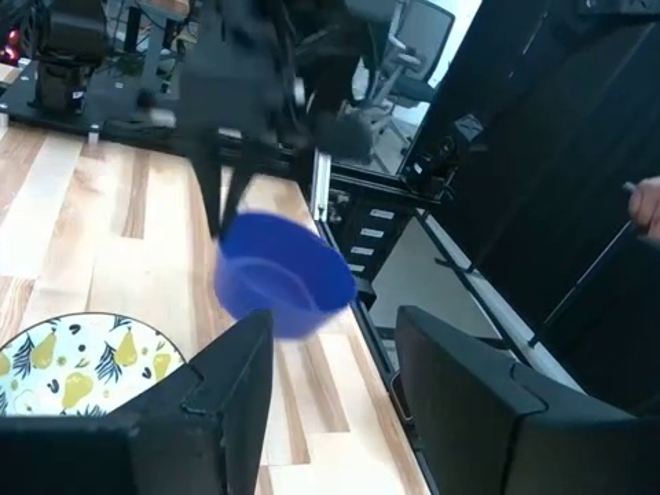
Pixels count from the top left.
**Tell me the along-axis distance from the gripper's tips to the patterned bowl at pixel x=83, y=362.
(A) 17.1 centimeters
(B) 9.1 centimeters**
(A)

**Sideways and up-down adjustment to point the claw at the patterned bowl at pixel x=83, y=362?
(A) left 16.4 centimeters; up 12.6 centimeters
(B) left 16.4 centimeters; down 12.6 centimeters
(C) right 16.4 centimeters; up 12.6 centimeters
(D) right 16.4 centimeters; down 12.6 centimeters**
(B)

